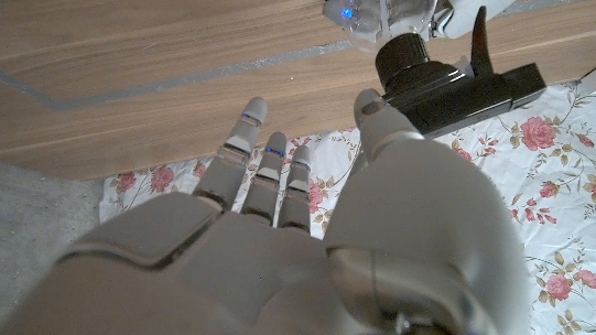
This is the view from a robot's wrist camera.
does pixel 55,76 sit further than 30 inches away from the lens
Write 1 for yes and 0 for no.
=> 0
What depth would a depth sensor at the camera report for pixel 140,172? Tell me briefly.
=> Its depth is about 26.2 inches.
How much extra depth does pixel 184,134 have over pixel 40,98? Tell me briefly.
=> Just about 5.5 inches.
Which of these is closer to the viewer: pixel 509,21 or pixel 328,147? Tell me briefly.
=> Pixel 509,21, by the look of it.
How far away from the viewer does pixel 107,212 sit? Tell me briefly.
=> It's 25.8 inches away.
